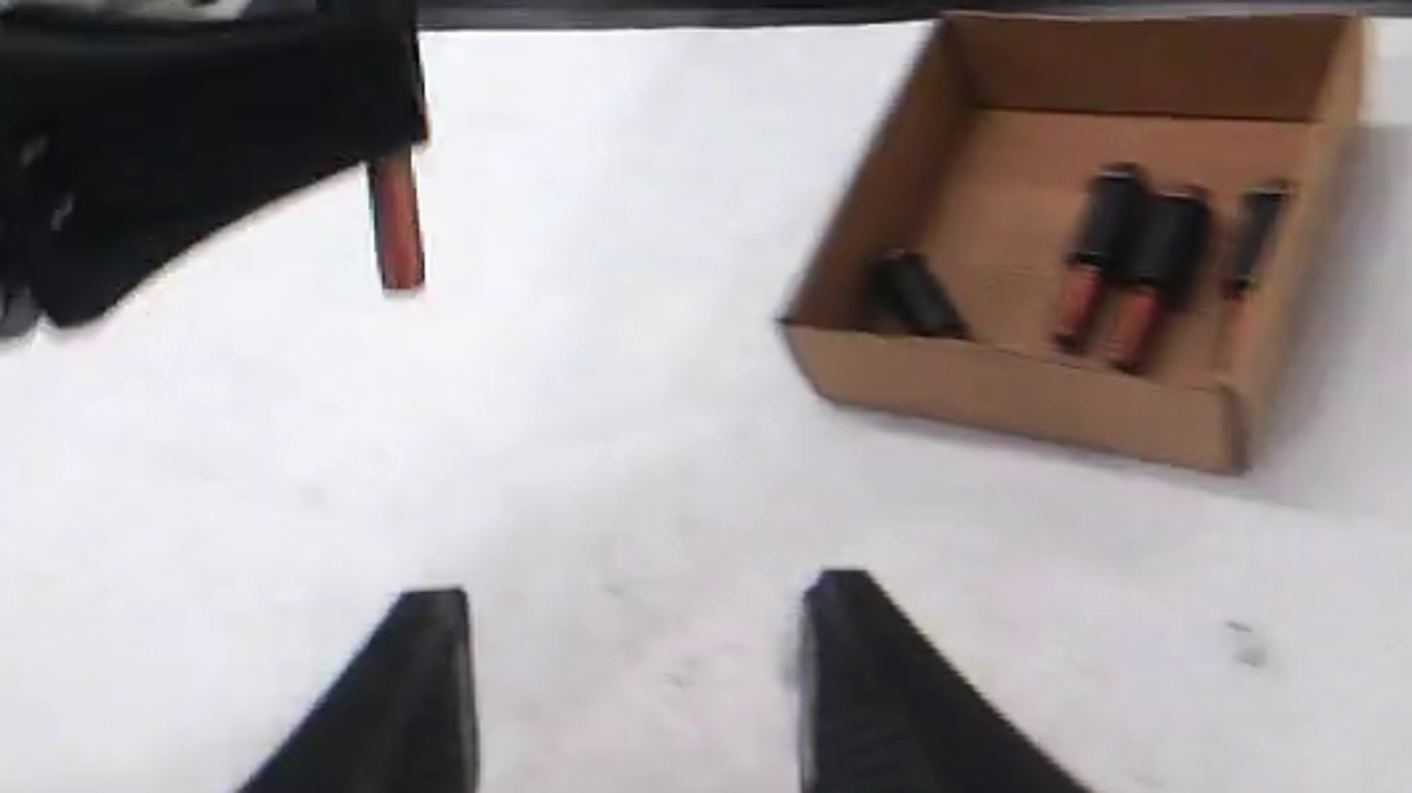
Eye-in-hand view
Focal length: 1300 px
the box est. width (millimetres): 172
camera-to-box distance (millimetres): 462
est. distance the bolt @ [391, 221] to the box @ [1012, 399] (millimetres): 273
